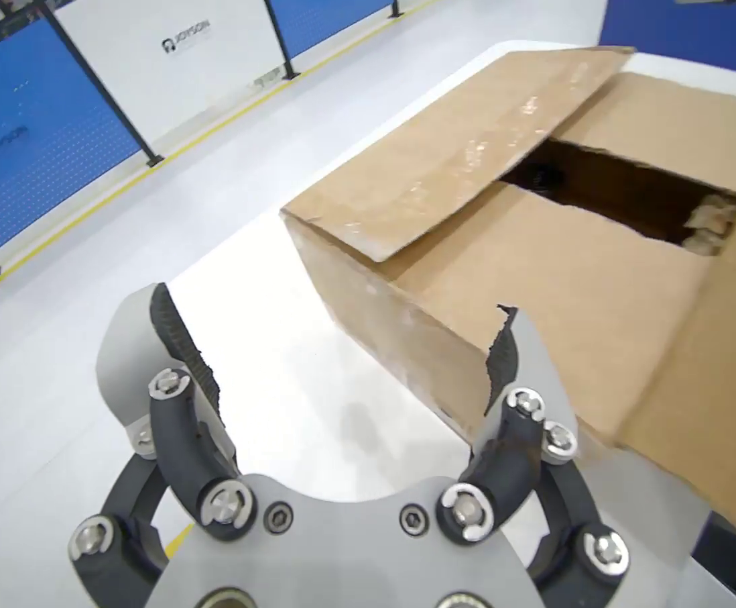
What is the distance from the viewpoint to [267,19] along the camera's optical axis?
91.69 inches

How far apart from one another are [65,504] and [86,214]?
76.29 inches

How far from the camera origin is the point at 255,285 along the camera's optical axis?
0.419 meters

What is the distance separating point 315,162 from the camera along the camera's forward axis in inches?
71.71

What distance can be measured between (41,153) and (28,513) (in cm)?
209.9

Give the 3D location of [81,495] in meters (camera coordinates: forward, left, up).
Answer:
(0.963, 0.961, -0.648)

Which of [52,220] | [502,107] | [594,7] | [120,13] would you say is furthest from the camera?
[594,7]

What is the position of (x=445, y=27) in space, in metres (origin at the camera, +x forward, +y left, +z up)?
(2.634, -0.672, 2.361)

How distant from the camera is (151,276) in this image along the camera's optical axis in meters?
1.516

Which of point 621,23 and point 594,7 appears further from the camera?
point 594,7

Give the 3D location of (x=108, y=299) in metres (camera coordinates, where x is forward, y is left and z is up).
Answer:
(1.477, 1.299, 0.020)

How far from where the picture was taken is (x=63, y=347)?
135.2cm

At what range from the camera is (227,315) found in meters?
0.398

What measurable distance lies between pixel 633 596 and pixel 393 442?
7.35 inches

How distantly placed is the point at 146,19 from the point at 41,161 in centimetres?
115.7

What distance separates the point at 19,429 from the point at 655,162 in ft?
6.454

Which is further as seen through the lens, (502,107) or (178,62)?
(178,62)

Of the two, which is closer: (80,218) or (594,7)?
(80,218)

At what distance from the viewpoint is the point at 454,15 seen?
275.7cm

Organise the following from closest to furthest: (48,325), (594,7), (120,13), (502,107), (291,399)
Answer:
(502,107) → (291,399) → (48,325) → (120,13) → (594,7)

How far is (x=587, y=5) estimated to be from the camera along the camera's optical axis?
239.1 centimetres

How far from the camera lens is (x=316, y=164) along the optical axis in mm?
1803

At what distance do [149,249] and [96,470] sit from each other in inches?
43.88
